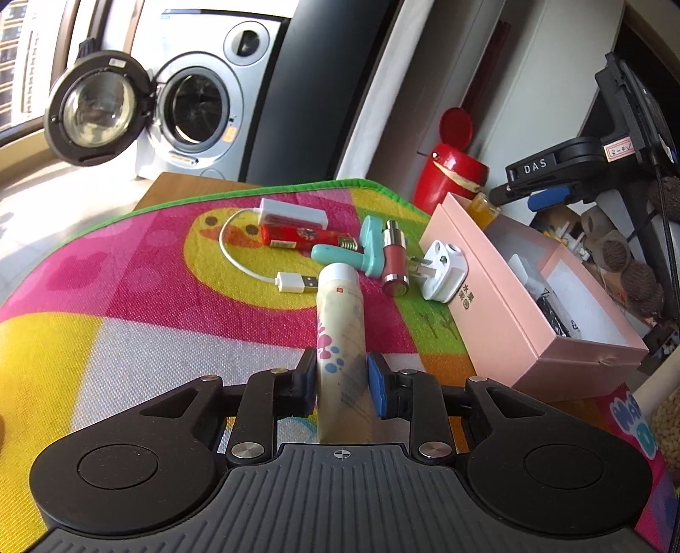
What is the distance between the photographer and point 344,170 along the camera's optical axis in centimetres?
114.1

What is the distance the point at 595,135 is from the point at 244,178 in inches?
72.51

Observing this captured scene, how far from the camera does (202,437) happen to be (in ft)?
0.22

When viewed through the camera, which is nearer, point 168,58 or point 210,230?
point 210,230

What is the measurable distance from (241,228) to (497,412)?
225 millimetres

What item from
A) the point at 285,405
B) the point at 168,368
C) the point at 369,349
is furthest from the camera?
the point at 369,349

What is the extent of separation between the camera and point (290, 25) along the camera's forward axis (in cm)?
84.8

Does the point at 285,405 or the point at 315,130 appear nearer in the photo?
the point at 285,405

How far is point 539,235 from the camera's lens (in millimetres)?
333

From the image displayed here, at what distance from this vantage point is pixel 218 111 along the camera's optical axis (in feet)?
3.62

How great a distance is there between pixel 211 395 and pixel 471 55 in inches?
58.67

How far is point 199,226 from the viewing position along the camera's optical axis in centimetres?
22.7

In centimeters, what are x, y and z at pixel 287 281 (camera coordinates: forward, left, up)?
(20.7, 3.5, -0.1)

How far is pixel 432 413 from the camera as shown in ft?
0.25

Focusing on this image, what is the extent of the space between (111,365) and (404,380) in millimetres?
132

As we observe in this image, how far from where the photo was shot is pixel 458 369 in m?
0.21

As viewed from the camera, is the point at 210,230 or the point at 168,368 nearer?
the point at 168,368

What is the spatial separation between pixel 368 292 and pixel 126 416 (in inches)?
7.72

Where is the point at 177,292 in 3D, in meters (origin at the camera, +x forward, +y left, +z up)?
(0.170, 0.096, -0.008)

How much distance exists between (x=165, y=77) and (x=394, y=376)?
57.21 inches

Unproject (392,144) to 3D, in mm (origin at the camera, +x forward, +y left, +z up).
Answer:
(1272, -226, 583)

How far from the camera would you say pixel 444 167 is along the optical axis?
3.581ft

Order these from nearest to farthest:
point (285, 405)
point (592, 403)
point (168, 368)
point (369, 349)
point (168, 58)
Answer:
point (285, 405) < point (168, 368) < point (369, 349) < point (592, 403) < point (168, 58)
